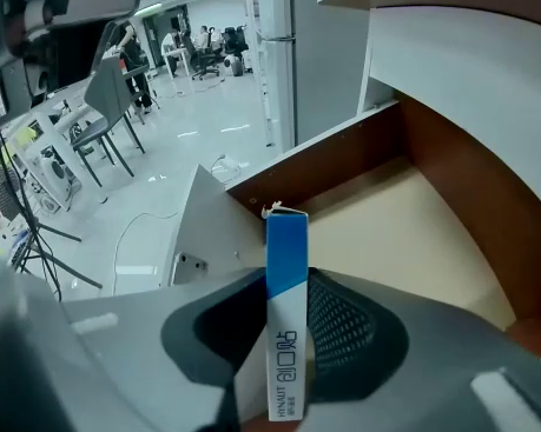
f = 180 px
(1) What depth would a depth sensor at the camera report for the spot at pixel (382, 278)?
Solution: 18.2 cm, roughly.
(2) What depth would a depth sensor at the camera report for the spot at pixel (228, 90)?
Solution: 219.9 cm, roughly.
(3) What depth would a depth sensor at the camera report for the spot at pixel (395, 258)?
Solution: 18.2 cm, roughly.
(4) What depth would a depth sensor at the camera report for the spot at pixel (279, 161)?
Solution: 22.7 cm, roughly.
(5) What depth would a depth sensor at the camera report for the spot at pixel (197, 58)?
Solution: 291.5 cm, roughly.
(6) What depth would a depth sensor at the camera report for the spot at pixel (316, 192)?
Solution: 28.0 cm, roughly.
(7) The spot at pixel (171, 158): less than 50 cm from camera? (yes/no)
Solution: No
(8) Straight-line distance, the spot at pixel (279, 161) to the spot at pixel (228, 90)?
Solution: The distance is about 272.9 cm.
